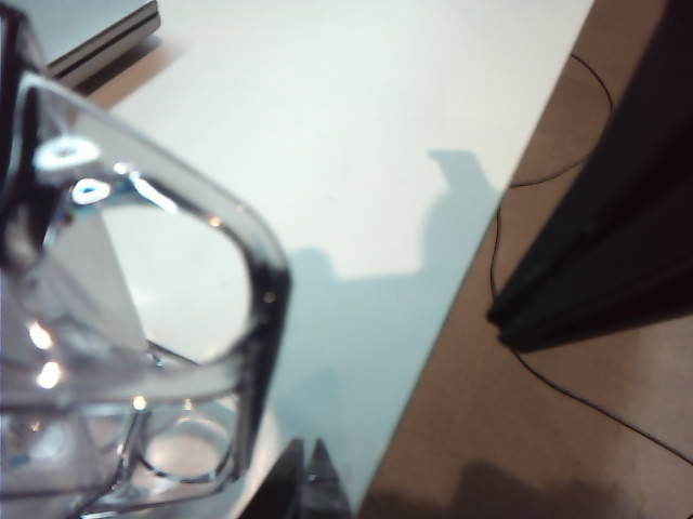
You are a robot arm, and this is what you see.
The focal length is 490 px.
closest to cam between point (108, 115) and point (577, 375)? Point (108, 115)
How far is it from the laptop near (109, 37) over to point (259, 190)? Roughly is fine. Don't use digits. Eighty-six millimetres
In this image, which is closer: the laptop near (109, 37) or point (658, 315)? Point (658, 315)
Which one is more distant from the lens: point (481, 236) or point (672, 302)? Point (481, 236)
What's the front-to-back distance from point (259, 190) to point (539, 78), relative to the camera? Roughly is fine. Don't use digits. Sixty-one millimetres
